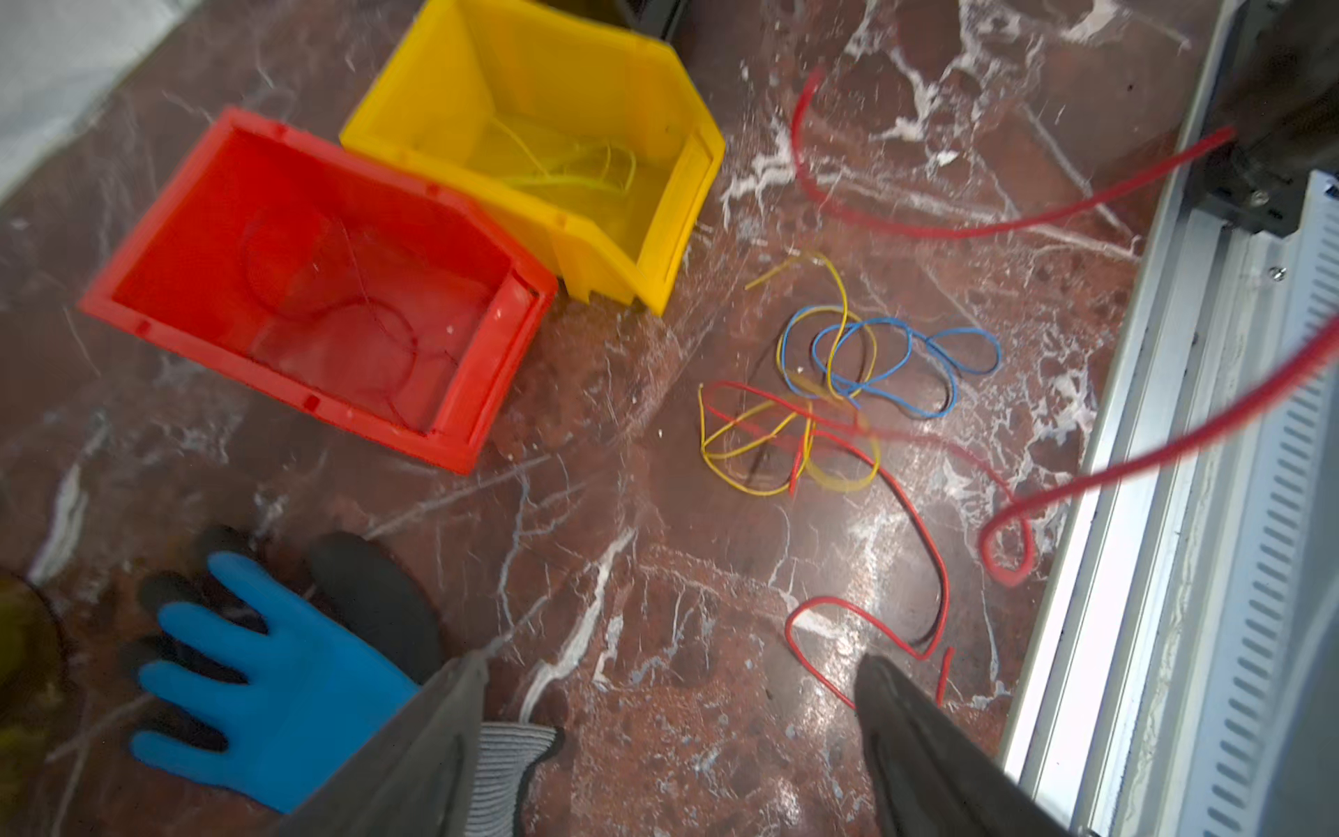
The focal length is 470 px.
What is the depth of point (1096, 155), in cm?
34.7
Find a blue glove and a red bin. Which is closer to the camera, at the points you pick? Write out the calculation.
Blue glove: at (323, 690), depth ≈ 22.6 cm
Red bin: at (304, 268), depth ≈ 30.7 cm
Compare the depths: 22.6 < 30.7
Closer: blue glove
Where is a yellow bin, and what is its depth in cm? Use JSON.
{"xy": [537, 109], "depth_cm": 32.9}
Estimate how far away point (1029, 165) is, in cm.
34.3
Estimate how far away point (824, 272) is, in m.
0.319
